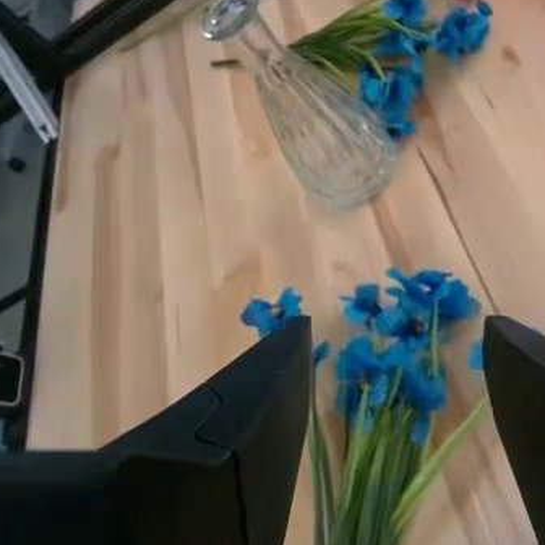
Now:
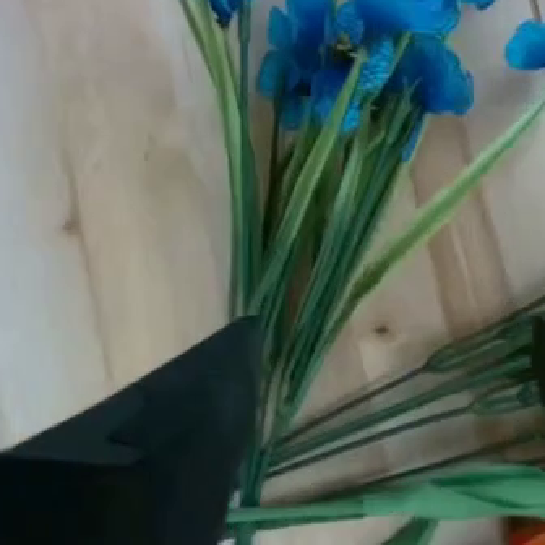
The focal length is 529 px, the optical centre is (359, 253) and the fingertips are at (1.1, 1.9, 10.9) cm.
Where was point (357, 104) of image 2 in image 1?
[370, 415]
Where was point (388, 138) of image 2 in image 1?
[401, 432]
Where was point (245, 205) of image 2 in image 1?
[323, 494]
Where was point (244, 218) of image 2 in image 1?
[323, 502]
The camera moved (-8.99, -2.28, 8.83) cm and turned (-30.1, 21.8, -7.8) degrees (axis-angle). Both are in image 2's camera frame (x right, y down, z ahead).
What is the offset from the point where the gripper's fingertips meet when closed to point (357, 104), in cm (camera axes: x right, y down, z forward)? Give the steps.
Same point in image 1: (370, 415)
Lens distortion: small
With the camera's turn undone = (370, 415) rotated by (30.1, -21.8, 7.8) degrees = (154, 114)
Parallax in x = 154 - 357 = -203 px
Pixels from centre = 154 - 359 = -205 px
Depth = (focal length · move right - pixels from centre · move ahead) / parallax = (529 · (-8.99) - (-205) · 8.83) / (-203) = (-4755.71 - (-1810.15)) / (-203) = -2945.56 / (-203) = 14.5 cm
Right of the camera = (x - centre x) · depth / focal length = (357 - 359) · 14.5 / 529 = -0.1 cm
Down from the camera = (y - centre y) · depth / focal length = (104 - 253) · 14.5 / 529 = -4.1 cm
Offset = (right, down, depth) - fingertips = (-0.1, -4.1, 14.5) - (1.1, 1.9, 10.9) = (-1.2, -6.0, 3.6) cm
Between the fingers? no
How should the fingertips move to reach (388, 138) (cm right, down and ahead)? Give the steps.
Same point in image 1: (401, 432)
Lens distortion: small
With the camera's turn undone = (401, 432) rotated by (30.1, -21.8, 7.8) degrees = (187, 135)
Parallax in x = 187 - 388 = -201 px
Pixels from centre = 187 - 359 = -172 px
Depth = (focal length · move right - pixels from centre · move ahead) / parallax = (529 · (-8.99) - (-172) · 8.83) / (-201) = (-4755.71 - (-1518.76)) / (-201) = -3236.95 / (-201) = 16.1 cm
Right of the camera = (x - centre x) · depth / focal length = (388 - 359) · 16.1 / 529 = 0.9 cm
Down from the camera = (y - centre y) · depth / focal length = (138 - 253) · 16.1 / 529 = -3.5 cm
Offset = (right, down, depth) - fingertips = (0.9, -3.5, 16.1) - (1.1, 1.9, 10.9) = (-0.2, -5.4, 5.2) cm
Between the fingers? no
